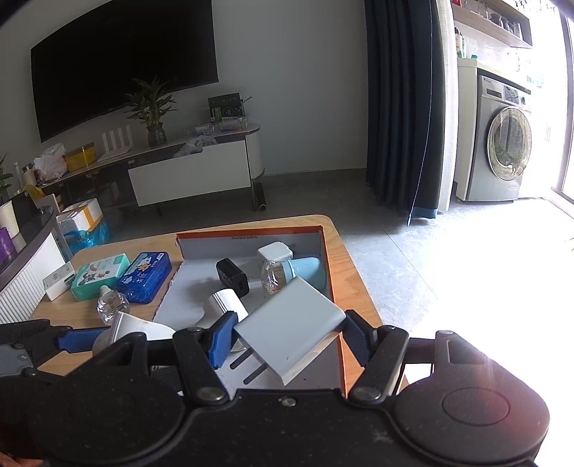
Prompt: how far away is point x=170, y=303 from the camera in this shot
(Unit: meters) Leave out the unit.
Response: 0.332

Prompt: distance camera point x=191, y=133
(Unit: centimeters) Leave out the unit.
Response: 124.6

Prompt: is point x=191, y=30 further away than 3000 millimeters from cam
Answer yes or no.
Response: No.

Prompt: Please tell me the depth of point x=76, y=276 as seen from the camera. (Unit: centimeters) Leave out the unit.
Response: 34.9

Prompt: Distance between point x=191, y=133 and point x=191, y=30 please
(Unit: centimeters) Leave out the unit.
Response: 63.5

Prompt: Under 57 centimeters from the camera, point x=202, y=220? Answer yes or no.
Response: No.

